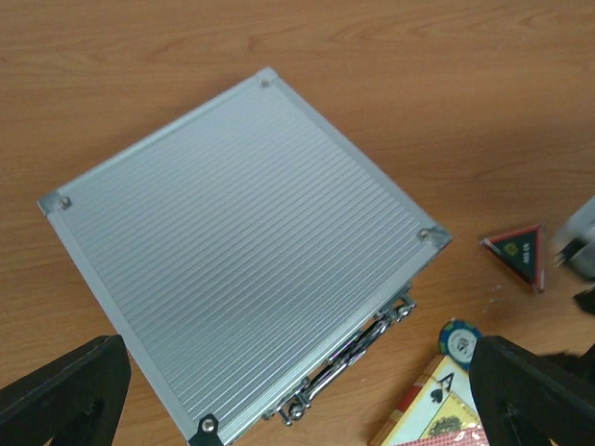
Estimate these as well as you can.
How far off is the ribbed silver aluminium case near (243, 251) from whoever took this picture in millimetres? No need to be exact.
244 millimetres
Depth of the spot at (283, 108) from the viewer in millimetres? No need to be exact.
295 millimetres
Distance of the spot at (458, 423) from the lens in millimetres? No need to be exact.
275 millimetres
